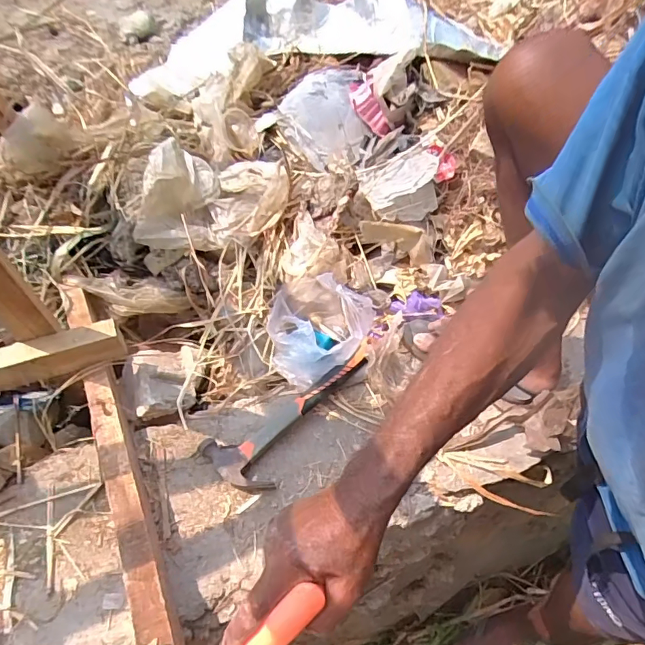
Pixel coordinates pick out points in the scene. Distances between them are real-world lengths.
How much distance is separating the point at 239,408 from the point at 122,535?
263 millimetres

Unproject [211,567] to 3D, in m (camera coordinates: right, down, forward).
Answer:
(-0.154, 0.339, 0.622)

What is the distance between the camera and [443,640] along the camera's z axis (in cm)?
106.5

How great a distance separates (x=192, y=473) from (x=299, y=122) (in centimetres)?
76.5

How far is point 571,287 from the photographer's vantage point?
0.378 meters

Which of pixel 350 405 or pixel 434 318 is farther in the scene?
pixel 434 318

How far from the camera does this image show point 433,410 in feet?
1.210

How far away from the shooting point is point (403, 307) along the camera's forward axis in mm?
870

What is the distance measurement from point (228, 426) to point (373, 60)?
96.7 cm

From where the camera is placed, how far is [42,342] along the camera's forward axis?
71.9cm

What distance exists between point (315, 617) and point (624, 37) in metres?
1.451

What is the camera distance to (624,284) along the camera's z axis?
0.936ft

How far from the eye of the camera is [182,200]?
914mm

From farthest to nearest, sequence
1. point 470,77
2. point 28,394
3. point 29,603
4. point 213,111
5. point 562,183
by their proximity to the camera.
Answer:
point 470,77
point 213,111
point 28,394
point 29,603
point 562,183

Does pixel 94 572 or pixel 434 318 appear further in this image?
pixel 434 318

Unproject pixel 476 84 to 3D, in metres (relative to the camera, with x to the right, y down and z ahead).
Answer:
(0.358, -0.546, 1.148)

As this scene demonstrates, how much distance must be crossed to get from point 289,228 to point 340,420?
16.10 inches

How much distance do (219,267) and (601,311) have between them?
0.715m

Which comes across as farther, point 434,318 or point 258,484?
point 434,318

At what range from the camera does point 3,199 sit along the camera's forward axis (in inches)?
36.07

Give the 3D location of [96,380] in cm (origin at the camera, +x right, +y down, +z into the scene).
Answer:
(-35.3, 9.3, 73.7)

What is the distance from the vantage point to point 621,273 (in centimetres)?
28.4

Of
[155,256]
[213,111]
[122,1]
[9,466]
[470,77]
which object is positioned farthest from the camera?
[122,1]
